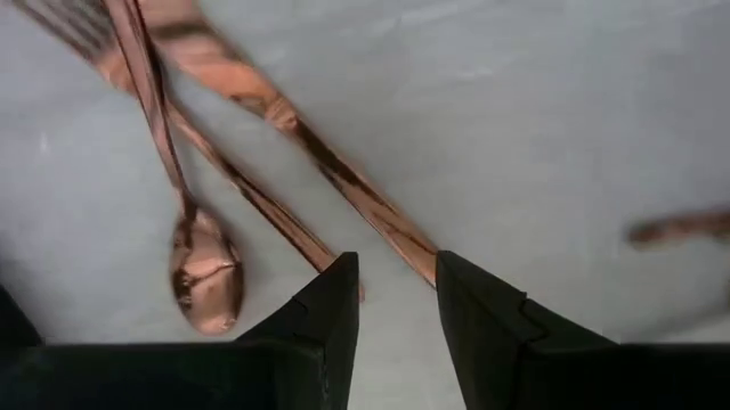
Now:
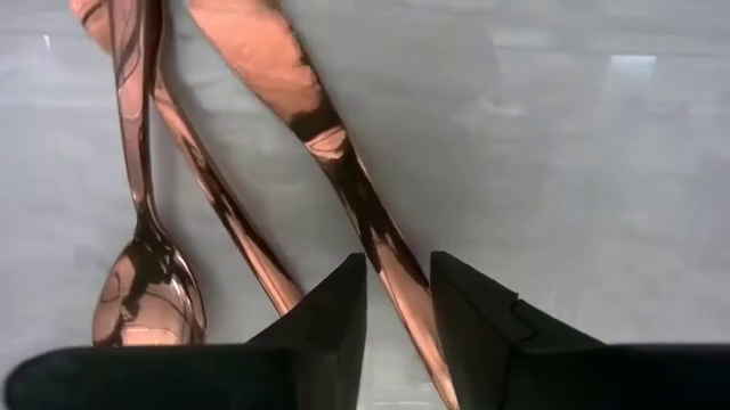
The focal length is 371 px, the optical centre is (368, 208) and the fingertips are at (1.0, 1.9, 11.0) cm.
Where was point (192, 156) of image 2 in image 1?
[204, 148]
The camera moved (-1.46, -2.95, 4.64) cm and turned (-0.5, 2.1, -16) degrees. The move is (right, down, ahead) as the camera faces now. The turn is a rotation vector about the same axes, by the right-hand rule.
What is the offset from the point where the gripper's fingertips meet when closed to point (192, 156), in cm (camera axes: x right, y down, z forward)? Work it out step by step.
Match in image 1: (204, 148)
Lens distortion: small
With the camera's turn undone = (204, 148) rotated by (0.5, -2.1, 16) degrees = (211, 98)
Disparity in y = 98 - 156 = -58 px
Pixels from centre = 98 - 208 = -110 px
Depth = (focal length * move down - pixels from centre * move ahead) / disparity = (371 * (-2.95) - (-110) * 4.64) / (-58) = (-1094.45 - (-510.4)) / (-58) = -584.05 / (-58) = 10.1 cm
Right of the camera = (x - centre x) * depth / focal length = (192 - 368) * 10.1 / 371 = -4.8 cm
Down from the camera = (y - centre y) * depth / focal length = (156 - 208) * 10.1 / 371 = -1.4 cm
Offset = (right, down, depth) - fingertips = (-4.8, -1.4, 10.1) - (1.0, 1.9, 11.0) = (-5.8, -3.3, -0.9) cm
Between the fingers? no
